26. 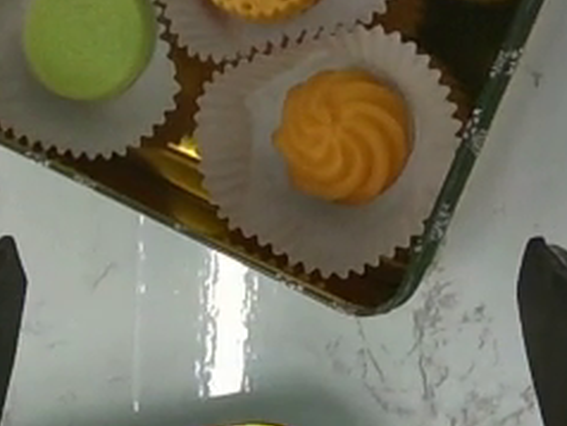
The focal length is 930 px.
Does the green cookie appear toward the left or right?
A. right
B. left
B. left
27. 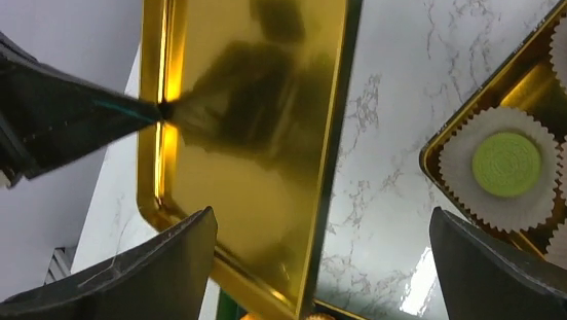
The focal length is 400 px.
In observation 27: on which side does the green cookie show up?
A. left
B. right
B. right
